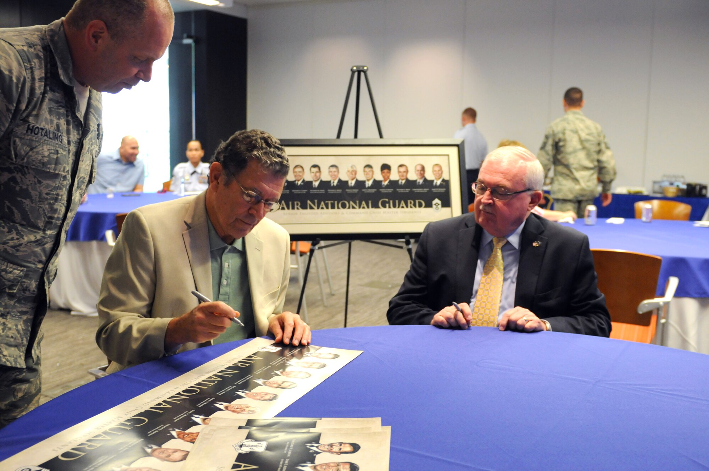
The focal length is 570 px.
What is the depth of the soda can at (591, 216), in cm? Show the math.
Edge pixels: (591, 204), (590, 225)
Real size ~ 15.0 cm
Size in the image = sqrt((591 - 590)**2 + (225 - 204)**2) = 21 px
Depth = focal length * real size / size in the image = 570 * 15.0 / 21 = 407.1 cm
